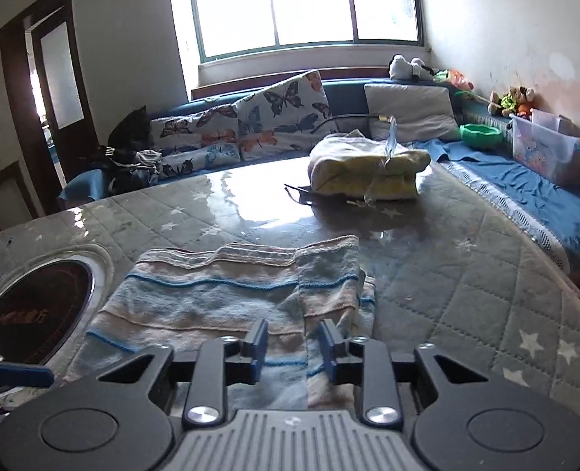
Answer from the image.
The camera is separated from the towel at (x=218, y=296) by 0.21 meters.
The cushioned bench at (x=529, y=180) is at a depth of 1.06 meters.
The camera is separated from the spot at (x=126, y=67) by 1.69 meters.
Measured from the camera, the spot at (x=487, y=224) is 0.30 meters away.
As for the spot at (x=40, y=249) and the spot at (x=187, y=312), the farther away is the spot at (x=40, y=249).
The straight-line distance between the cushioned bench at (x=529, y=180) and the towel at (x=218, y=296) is 1.45 meters.
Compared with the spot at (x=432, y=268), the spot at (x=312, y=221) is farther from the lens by 0.10 meters.
